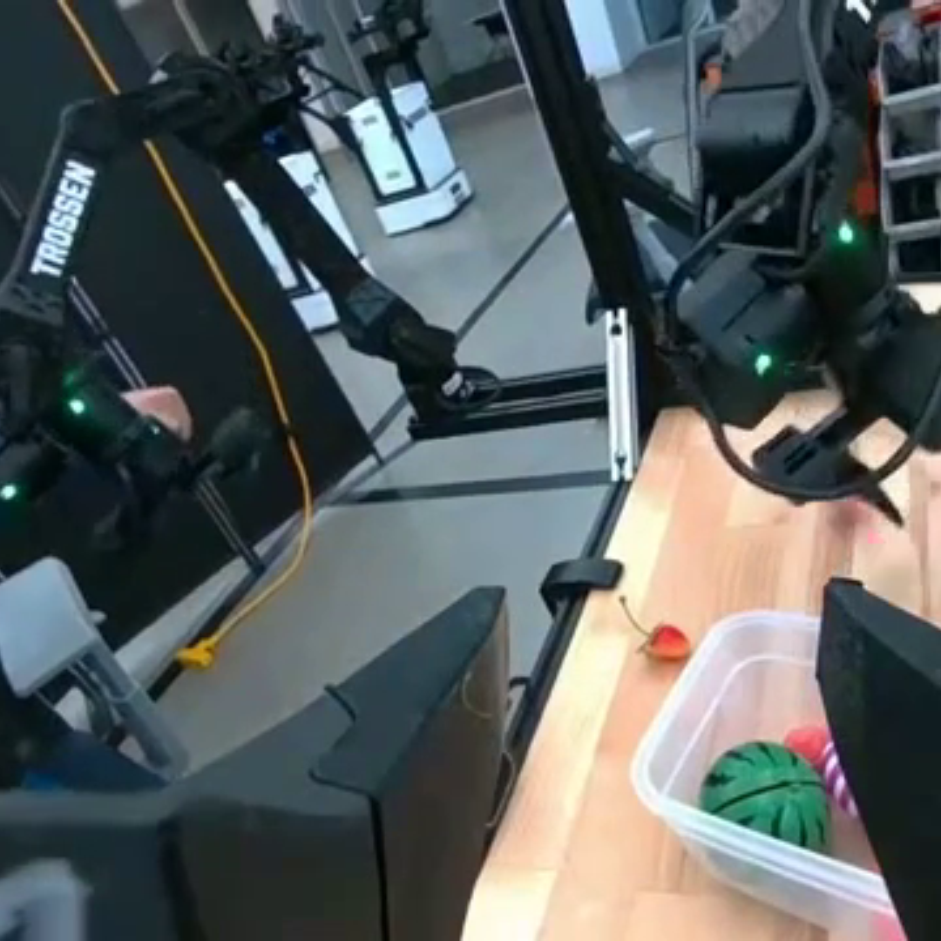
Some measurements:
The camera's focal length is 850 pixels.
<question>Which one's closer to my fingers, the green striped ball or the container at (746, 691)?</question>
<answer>The green striped ball.</answer>
